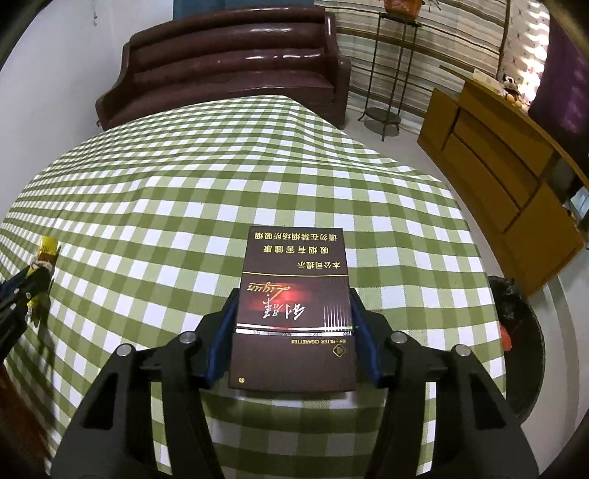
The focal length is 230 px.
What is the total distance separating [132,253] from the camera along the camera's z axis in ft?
0.46

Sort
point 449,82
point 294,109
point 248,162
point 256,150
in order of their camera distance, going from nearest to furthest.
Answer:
point 248,162 < point 256,150 < point 294,109 < point 449,82

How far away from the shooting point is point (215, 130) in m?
0.28

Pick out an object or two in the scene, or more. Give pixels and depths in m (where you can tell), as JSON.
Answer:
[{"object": "wrapper", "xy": [46, 250]}, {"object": "tablecloth", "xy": [184, 191], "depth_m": 0.171}, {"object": "wooden cabinet", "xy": [496, 165]}, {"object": "dark brown cigarette pack", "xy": [294, 306], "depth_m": 0.101}, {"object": "black liner", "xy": [515, 331]}, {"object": "metal plant stand", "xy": [387, 73], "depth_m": 1.294}]

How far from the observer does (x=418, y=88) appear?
49.68 inches

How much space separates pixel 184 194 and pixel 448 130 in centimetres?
150.3

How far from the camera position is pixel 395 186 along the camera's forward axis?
184 millimetres

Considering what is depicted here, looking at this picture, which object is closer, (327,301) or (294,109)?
(327,301)

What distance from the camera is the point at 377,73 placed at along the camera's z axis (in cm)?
133.8

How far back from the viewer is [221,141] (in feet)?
0.84

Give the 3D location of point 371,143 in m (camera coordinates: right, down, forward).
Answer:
(0.519, -0.642, 1.381)

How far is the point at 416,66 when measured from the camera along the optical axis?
1.14m

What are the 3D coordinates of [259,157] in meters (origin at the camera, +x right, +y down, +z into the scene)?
(-0.035, -0.083, 0.220)

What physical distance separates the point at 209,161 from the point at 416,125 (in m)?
1.86

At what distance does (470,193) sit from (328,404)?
1.37 metres

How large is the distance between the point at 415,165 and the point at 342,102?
0.63 metres

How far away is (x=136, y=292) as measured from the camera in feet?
0.40

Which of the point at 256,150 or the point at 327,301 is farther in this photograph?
the point at 256,150
